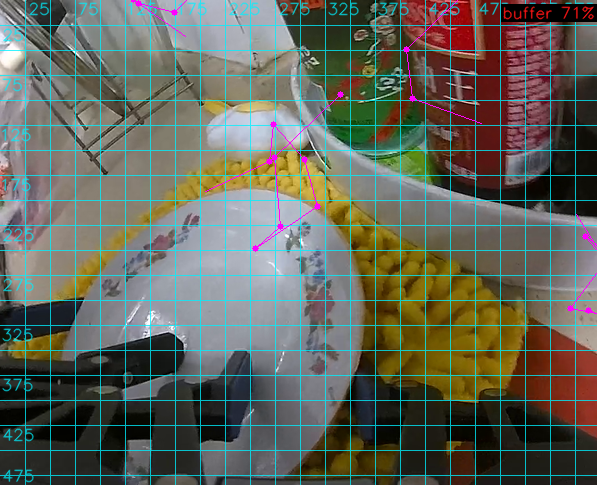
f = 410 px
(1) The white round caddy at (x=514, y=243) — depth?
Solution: 0.140 meters
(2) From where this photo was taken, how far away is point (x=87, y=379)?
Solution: 0.130 meters
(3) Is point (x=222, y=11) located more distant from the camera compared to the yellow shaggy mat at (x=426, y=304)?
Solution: yes
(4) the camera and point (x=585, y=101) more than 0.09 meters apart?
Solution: yes
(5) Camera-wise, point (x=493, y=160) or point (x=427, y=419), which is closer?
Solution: point (x=427, y=419)
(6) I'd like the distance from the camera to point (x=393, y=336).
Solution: 0.152 meters
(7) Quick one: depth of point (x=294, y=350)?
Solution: 0.147 meters
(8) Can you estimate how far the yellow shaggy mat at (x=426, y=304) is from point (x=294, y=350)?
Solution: 0.056 meters
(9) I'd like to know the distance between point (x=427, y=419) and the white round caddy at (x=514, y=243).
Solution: 0.092 meters
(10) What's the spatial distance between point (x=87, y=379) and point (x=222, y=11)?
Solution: 0.272 meters
